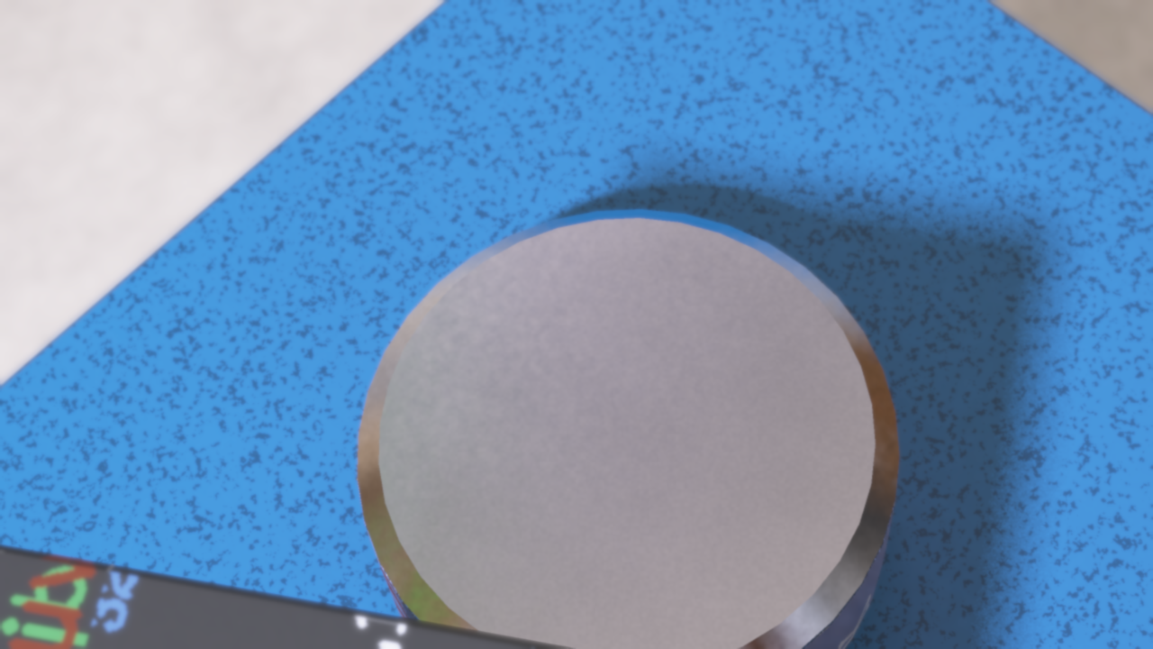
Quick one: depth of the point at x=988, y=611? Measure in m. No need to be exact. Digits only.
0.35

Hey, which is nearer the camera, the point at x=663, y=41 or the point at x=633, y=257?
point at x=633, y=257

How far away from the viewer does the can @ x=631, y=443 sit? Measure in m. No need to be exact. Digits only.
0.32

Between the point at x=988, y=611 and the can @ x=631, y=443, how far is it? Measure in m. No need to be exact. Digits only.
0.07

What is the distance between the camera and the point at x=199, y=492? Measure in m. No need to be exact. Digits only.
0.36

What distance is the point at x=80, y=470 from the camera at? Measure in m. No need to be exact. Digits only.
0.37

